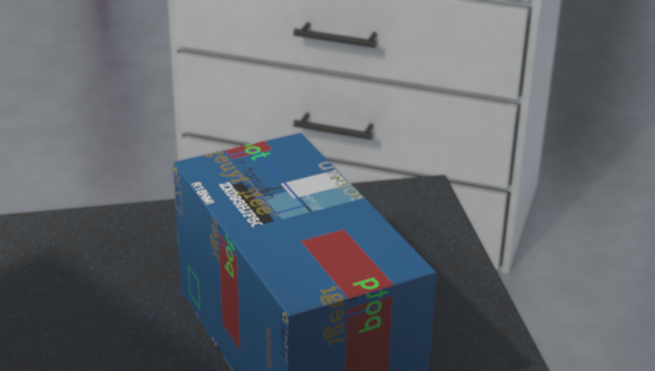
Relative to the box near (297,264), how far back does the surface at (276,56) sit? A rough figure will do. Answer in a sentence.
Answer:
The surface at (276,56) is farther by 118cm.
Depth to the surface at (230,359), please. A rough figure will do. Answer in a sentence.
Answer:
That's 54cm.
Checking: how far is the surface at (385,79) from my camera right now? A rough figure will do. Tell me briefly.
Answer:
164cm from the camera.
